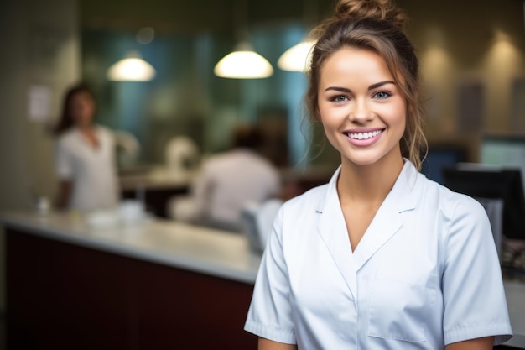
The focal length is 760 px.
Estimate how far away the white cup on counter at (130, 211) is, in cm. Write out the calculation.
Endpoints: (118, 211), (145, 211)
Physical span: about 15.8 cm
Span in pixels = 145 - 118 = 27 px
Distance = focal length * physical span / span in pixels = 760 * 15.8 / 27 = 444.7 cm
